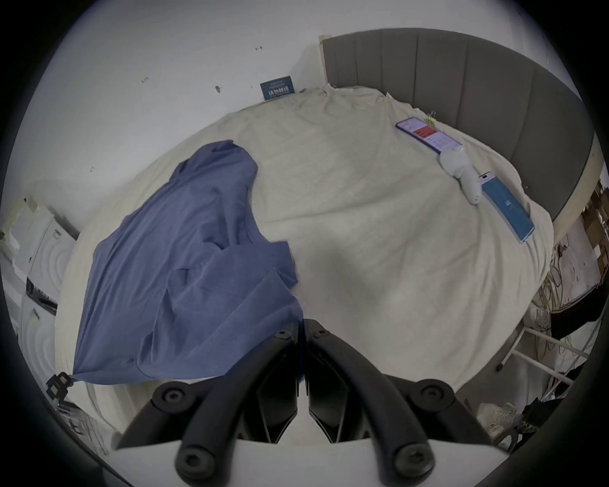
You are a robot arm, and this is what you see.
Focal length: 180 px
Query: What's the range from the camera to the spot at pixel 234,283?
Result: Approx. 8.0 in.
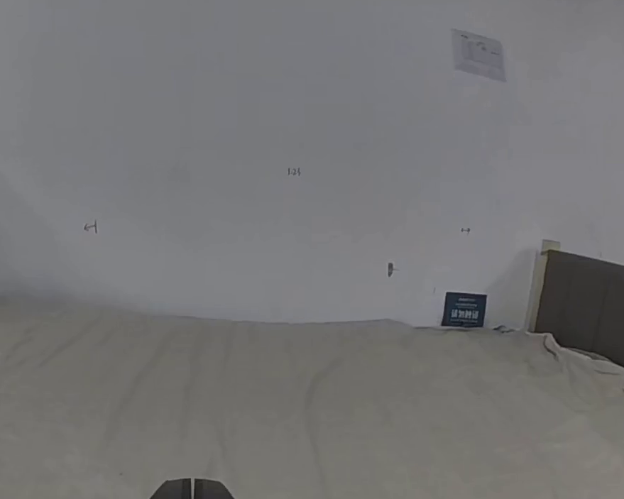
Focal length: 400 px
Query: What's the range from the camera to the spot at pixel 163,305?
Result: Approx. 47.6 in.
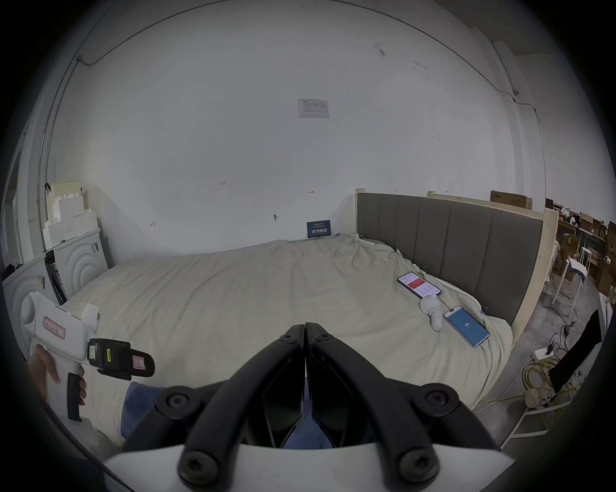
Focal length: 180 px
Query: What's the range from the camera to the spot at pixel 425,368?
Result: Approx. 11.0 in.
